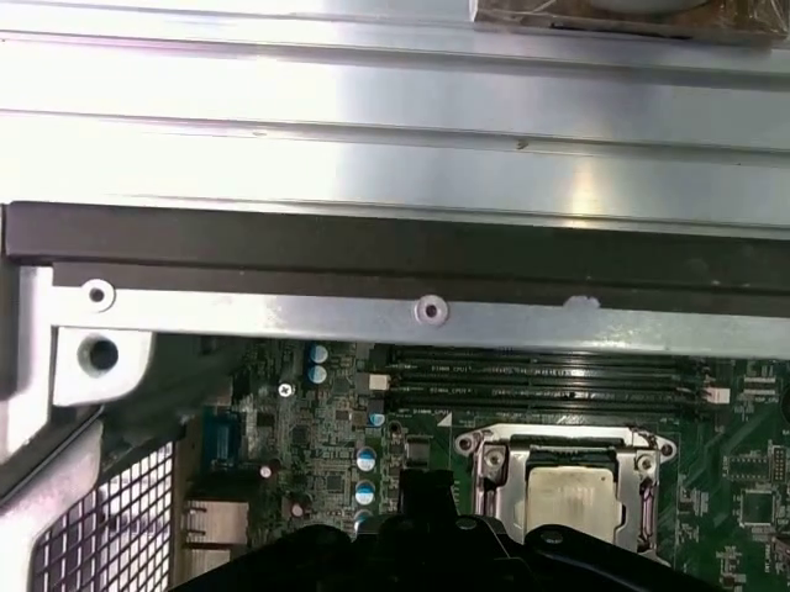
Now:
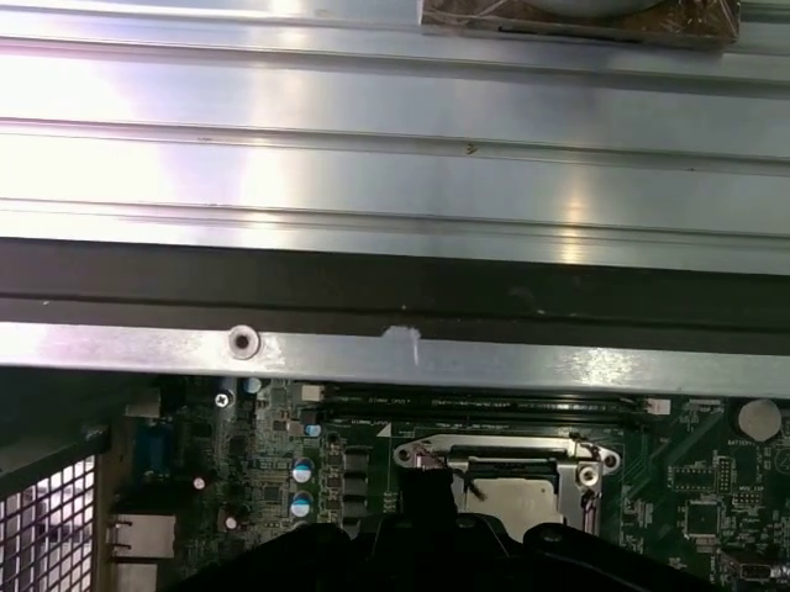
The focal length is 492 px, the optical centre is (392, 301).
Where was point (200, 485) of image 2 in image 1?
[266, 473]
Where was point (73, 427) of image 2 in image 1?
[175, 410]
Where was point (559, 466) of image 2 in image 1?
[618, 455]
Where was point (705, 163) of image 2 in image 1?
[752, 158]
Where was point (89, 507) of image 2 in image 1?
[168, 493]
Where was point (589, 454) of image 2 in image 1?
[646, 443]
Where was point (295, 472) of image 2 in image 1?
[359, 461]
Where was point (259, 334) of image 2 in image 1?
[448, 303]
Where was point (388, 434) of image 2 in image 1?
[448, 424]
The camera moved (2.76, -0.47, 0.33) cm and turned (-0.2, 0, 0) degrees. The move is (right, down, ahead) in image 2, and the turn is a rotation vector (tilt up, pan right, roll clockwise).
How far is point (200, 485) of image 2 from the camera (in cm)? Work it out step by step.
In image 1: (266, 473)
Lens distortion: small
Without the rotation = (266, 473) rotated by (0.2, 0, 0) degrees = (266, 471)
Disparity in x = 266 - 200 = 66 px
Pixels from centre = 266 - 392 = -126 px
Depth = (focal length * move right - pixels from centre * move ahead) / disparity = (492 * 2.76 - (-126) * 0.33) / 66 = (1357.92 - (-41.58)) / 66 = 1399.5 / 66 = 21.2 cm
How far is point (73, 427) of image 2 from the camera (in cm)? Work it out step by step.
In image 1: (175, 410)
Lens distortion: small
Without the rotation = (175, 410) rotated by (0.2, 0, 0) degrees = (175, 408)
Disparity in x = 175 - 73 = 102 px
Pixels from centre = 175 - 392 = -217 px
Depth = (focal length * move right - pixels from centre * move ahead) / disparity = (492 * 2.76 - (-217) * 0.33) / 102 = (1357.92 - (-71.61)) / 102 = 1429.53 / 102 = 14.0 cm
